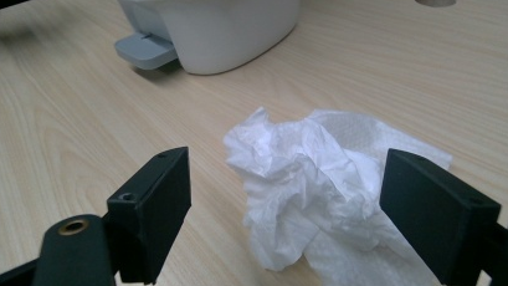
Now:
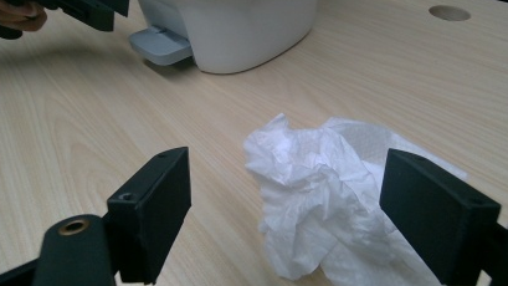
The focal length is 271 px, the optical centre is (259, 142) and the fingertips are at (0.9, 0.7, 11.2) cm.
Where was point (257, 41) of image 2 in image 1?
[240, 40]
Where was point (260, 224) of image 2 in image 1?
[244, 218]
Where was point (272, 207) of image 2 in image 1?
[255, 200]
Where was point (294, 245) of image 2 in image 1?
[276, 236]
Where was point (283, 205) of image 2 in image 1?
[266, 198]
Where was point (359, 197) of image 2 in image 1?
[337, 184]
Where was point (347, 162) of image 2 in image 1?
[328, 151]
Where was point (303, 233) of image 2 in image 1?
[285, 223]
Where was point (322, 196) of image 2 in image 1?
[299, 185]
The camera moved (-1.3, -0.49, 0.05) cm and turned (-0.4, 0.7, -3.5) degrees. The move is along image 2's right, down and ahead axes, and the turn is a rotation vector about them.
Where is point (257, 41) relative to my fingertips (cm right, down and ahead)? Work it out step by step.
In image 1: (240, 40)
Lens distortion: small
Without the rotation = (240, 40) rotated by (0.4, -0.7, 3.5) degrees = (243, 37)
Disparity in x = 243 - 257 = -14 px
Pixels from centre = 243 - 259 = -16 px
Depth = (focal length × move right - pixels from centre × move ahead) / disparity = (271 × (-1.3) - (-16) × 0.05) / (-14) = (-352.3 - (-0.8)) / (-14) = -351.5 / (-14) = 25.1 cm
Right of the camera = (x - centre x) × depth / focal length = (257 - 259) × 25.1 / 271 = -0.2 cm
Down from the camera = (y - centre y) × depth / focal length = (41 - 142) × 25.1 / 271 = -9.4 cm
Offset = (right, down, depth) - fingertips = (-0.2, -9.4, 25.1) - (0.9, 0.7, 11.2) = (-1.1, -10.1, 13.9) cm
Between the fingers? no
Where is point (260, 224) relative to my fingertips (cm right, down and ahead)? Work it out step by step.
In image 1: (244, 218)
Lens distortion: small
Without the rotation = (244, 218) rotated by (0.4, -0.7, 3.5) degrees = (236, 215)
Disparity in x = 236 - 260 = -24 px
Pixels from centre = 236 - 259 = -23 px
Depth = (focal length × move right - pixels from centre × move ahead) / disparity = (271 × (-1.3) - (-23) × 0.05) / (-24) = (-352.3 - (-1.15)) / (-24) = -351.15 / (-24) = 14.6 cm
Right of the camera = (x - centre x) × depth / focal length = (260 - 259) × 14.6 / 271 = 0.1 cm
Down from the camera = (y - centre y) × depth / focal length = (224 - 142) × 14.6 / 271 = 4.4 cm
Offset = (right, down, depth) - fingertips = (0.1, 4.4, 14.6) - (0.9, 0.7, 11.2) = (-0.8, 3.7, 3.4) cm
Between the fingers? no
